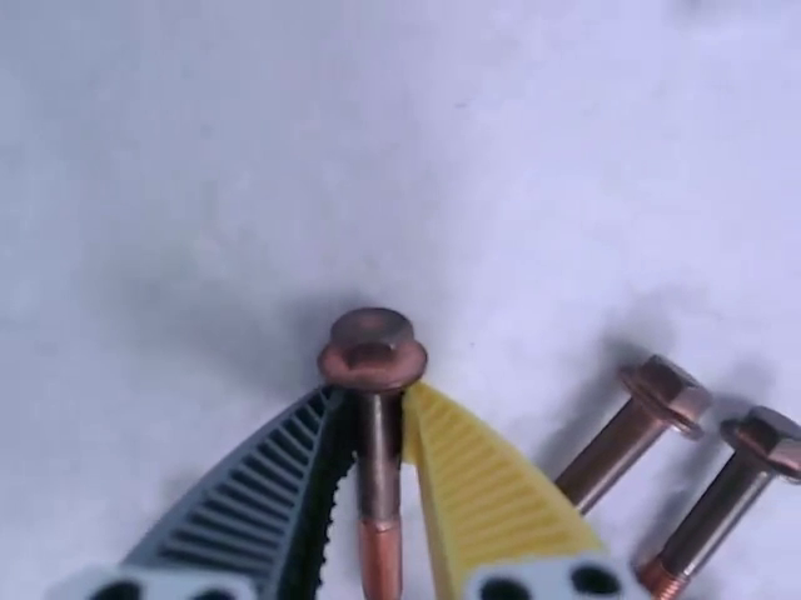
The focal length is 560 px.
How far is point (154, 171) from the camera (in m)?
0.10
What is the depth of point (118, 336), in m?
0.11
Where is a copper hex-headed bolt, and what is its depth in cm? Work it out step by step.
Pixel: (668, 399)
Edge pixels: (569, 464), (695, 380)
Size in the image = sqrt((695 - 569)^2 + (464 - 380)^2) = 151 px
Physical size ≈ 3.4 cm
Distance = focal length * physical size / size in the image = 560 * 3.4 / 151 = 12.6 cm
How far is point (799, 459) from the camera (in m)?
0.12
